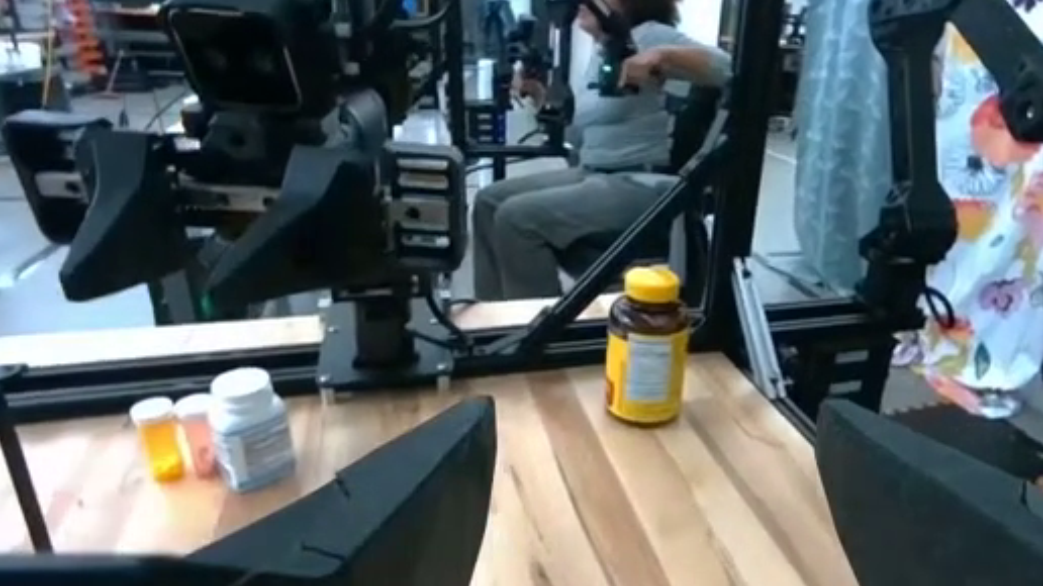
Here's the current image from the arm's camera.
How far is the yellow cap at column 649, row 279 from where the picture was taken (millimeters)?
566 millimeters from the camera.

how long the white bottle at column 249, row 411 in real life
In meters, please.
Estimated 0.091 meters.

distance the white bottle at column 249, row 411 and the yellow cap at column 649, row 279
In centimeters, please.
Straight line: 32.8 centimeters.

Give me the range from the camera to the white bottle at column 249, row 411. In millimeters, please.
About 477 millimeters.

